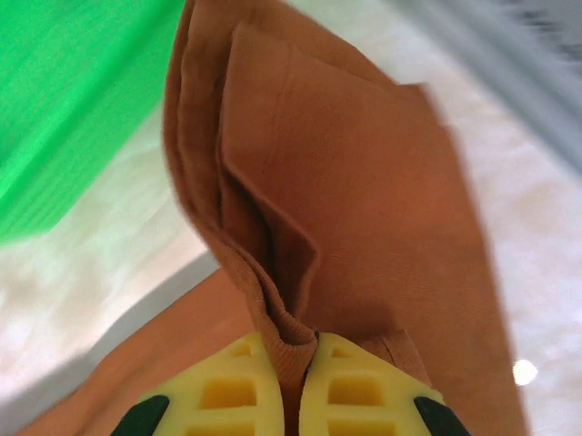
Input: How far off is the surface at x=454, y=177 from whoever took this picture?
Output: 216 mm.
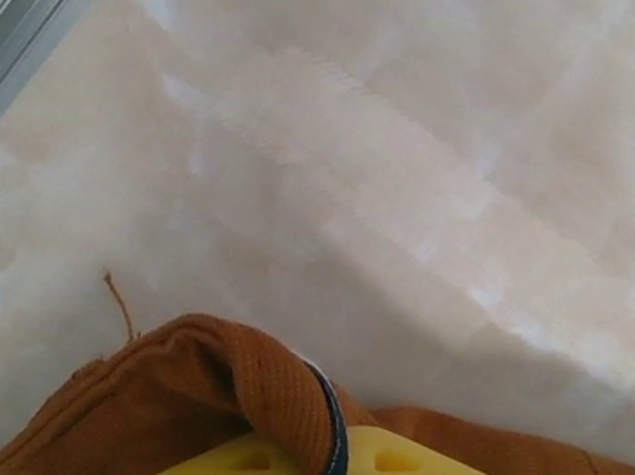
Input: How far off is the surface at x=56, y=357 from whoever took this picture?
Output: 127 mm.
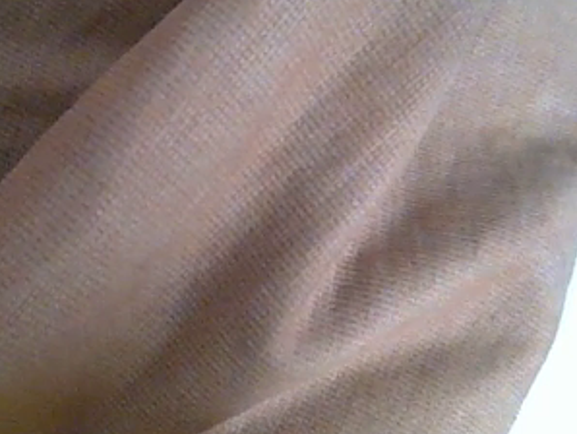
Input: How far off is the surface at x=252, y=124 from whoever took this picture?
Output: 92 mm.
